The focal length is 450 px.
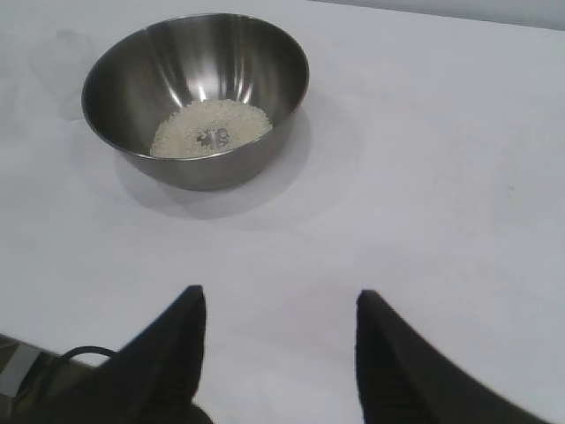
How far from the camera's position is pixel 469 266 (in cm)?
35.5

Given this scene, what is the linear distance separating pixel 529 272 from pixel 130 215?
33.1cm

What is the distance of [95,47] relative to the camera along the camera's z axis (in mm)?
570

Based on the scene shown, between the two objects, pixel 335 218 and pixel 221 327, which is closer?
pixel 221 327

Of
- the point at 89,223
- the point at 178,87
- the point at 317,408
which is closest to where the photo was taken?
the point at 317,408

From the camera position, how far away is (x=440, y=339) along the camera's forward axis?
0.320 meters

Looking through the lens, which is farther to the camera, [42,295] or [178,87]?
[178,87]

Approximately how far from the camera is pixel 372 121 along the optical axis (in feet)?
1.518

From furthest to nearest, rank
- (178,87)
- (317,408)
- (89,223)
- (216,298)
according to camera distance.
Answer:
(178,87) > (89,223) > (216,298) > (317,408)

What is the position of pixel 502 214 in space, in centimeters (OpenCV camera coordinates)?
(18.2, 1.0, 38.3)

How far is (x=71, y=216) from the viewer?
15.99 inches

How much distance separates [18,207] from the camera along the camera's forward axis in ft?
1.367

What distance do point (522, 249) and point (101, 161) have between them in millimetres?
385

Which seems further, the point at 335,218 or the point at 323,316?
the point at 335,218

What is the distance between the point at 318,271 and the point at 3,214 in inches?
11.34

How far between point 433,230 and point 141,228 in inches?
9.76

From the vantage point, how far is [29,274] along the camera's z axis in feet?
1.220

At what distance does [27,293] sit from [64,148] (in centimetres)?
16.2

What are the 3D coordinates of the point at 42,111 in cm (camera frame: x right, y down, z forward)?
(-26.4, -9.9, 49.9)

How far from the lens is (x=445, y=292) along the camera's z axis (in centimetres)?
34.2

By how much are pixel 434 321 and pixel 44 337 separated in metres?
0.286

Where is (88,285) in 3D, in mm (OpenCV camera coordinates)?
(-156, 66, 363)

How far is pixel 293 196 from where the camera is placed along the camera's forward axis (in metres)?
0.407
